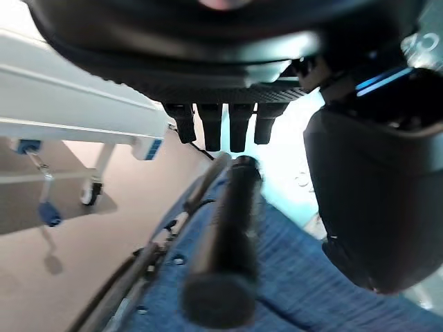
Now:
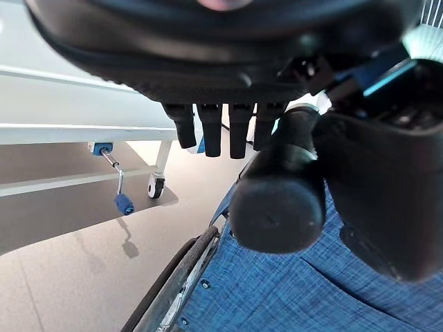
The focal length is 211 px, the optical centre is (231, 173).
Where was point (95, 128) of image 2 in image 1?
[22, 124]
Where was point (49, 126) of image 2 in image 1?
out of view
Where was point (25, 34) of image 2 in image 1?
out of view
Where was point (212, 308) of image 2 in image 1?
out of view
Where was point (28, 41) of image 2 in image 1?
out of view
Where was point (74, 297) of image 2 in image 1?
out of view
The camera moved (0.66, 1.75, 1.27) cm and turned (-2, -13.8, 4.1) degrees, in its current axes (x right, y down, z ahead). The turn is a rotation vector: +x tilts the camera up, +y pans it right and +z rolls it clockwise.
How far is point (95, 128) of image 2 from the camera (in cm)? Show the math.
In image 1: (22, 124)
Lens distortion: small
Without the rotation = (22, 124) rotated by (2, 13.8, -4.1) degrees = (101, 136)
Shift in y = 136 - 128 = 8 px, too small to triangulate
Depth ≈ 52.5 cm
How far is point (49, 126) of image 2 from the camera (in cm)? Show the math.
In image 1: out of view, so can't triangulate
Depth ≈ 46.4 cm
